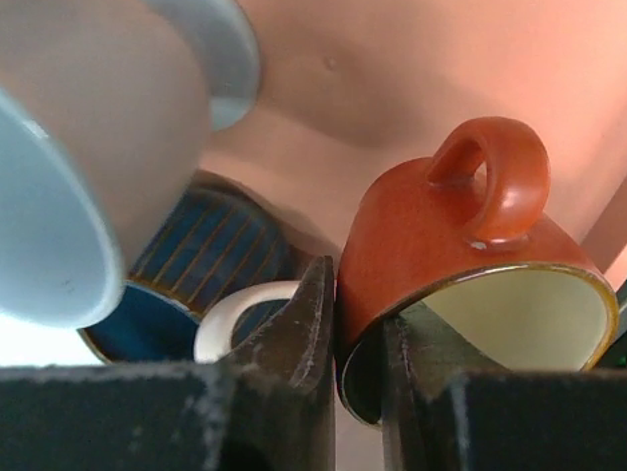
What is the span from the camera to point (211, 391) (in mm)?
38

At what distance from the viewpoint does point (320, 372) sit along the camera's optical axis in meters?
0.077

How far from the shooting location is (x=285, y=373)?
0.073 m

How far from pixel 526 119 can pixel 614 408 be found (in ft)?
0.494

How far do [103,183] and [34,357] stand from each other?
16.48 inches

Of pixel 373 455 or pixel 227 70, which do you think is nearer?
pixel 373 455

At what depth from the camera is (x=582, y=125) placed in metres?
0.158

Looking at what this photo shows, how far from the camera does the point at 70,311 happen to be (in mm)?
146

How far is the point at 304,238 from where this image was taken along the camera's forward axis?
0.787ft

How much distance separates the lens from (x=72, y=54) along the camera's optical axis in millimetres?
119

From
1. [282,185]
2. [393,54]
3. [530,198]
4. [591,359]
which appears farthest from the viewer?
[282,185]

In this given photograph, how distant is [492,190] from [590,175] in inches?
3.75

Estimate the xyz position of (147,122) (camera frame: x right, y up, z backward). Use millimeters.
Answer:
(-42, 29, -135)

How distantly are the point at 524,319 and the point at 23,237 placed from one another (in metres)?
0.143

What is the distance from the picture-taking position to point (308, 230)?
23.5 centimetres

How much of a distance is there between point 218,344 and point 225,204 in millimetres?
69

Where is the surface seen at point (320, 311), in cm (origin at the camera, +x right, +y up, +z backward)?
(0.1, -1.4, -10.2)

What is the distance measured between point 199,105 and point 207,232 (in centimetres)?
6.0

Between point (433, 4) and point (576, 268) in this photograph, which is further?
point (433, 4)

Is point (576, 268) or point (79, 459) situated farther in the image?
point (576, 268)

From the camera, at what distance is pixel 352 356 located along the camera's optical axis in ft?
0.357

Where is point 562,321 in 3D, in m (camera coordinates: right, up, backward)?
(0.059, -0.021, -0.120)

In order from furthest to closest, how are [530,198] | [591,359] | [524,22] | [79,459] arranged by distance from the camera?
1. [524,22]
2. [591,359]
3. [530,198]
4. [79,459]
